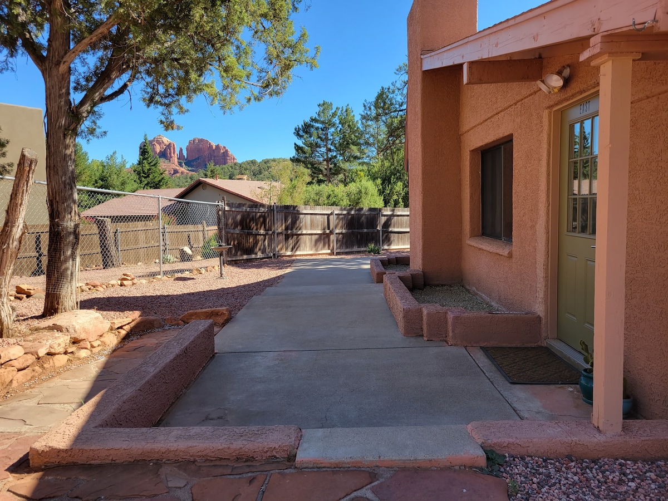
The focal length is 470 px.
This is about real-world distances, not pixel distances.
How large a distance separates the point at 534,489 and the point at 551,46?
287 centimetres

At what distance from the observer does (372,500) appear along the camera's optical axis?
2.24m

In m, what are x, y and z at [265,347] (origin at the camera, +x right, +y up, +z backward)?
(-0.76, -1.07, -5.18)

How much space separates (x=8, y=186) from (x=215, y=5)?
1026 cm

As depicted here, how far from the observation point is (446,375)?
13.5 ft

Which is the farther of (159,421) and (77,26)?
(77,26)

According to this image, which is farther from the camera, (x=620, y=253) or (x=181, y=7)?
(x=181, y=7)

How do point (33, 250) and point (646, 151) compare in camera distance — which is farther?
point (33, 250)

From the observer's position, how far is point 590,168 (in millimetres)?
4102

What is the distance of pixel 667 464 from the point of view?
2500 millimetres

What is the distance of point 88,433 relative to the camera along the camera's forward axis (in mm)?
2715

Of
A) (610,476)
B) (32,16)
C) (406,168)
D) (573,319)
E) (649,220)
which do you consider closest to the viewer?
(610,476)

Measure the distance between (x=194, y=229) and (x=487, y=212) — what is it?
13121 millimetres

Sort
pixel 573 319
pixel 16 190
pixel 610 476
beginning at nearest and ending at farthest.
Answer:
pixel 610 476, pixel 573 319, pixel 16 190

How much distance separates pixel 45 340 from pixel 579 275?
527cm

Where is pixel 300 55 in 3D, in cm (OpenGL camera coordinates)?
(-67, 393, -938)

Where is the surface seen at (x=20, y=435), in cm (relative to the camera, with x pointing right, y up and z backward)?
(-216, -127, -321)

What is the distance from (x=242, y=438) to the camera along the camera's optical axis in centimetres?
267

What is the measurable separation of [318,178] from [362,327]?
38970 mm

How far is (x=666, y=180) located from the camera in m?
2.97

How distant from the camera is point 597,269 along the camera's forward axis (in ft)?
8.85

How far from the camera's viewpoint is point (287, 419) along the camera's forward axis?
3387 mm

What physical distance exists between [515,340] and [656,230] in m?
2.09
